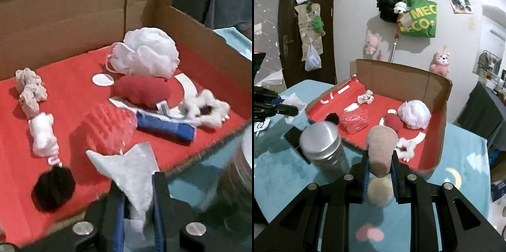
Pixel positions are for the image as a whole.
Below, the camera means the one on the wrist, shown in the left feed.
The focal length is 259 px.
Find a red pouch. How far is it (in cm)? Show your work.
Location: (142, 90)
Endpoints: (111, 86), (170, 97)
Span in the image = sqrt((170 - 111)^2 + (97 - 86)^2) = 60 px
Actual span ≈ 7.9 cm
Distance from the camera = focal length * actual span / span in the image = 259 * 7.9 / 60 = 34.1 cm
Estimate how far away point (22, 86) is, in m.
0.316
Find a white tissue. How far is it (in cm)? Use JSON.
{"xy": [127, 163], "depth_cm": 12.4}
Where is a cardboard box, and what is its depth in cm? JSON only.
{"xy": [53, 8], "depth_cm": 33.0}
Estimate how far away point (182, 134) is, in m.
0.296
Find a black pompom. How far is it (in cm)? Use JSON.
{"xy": [53, 187], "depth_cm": 21.3}
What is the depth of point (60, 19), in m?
0.349
